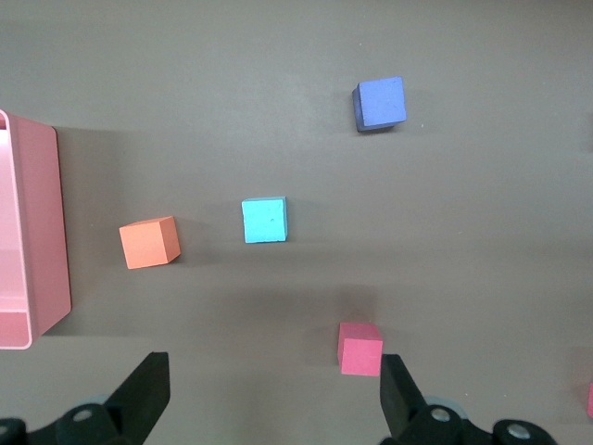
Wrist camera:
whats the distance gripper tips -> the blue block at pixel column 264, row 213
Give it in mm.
352

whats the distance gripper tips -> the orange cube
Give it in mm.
405

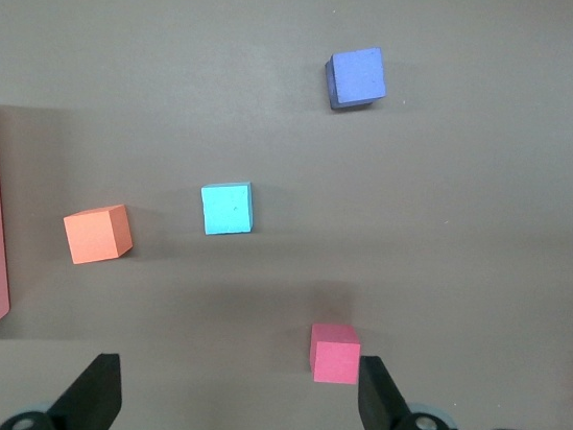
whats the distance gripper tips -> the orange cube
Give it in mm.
406

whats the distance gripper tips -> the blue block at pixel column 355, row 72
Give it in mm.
414

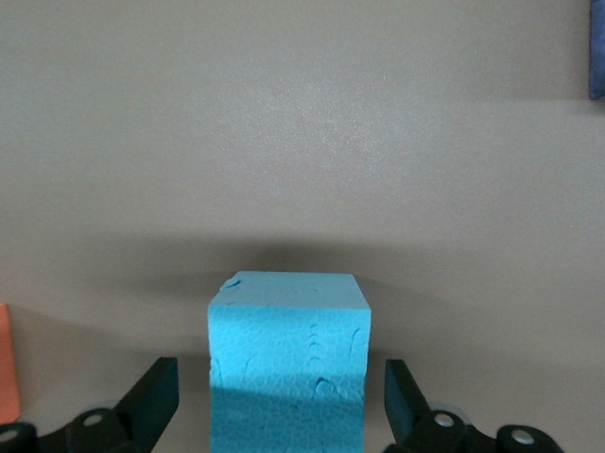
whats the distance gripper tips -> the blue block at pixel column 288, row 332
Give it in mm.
45

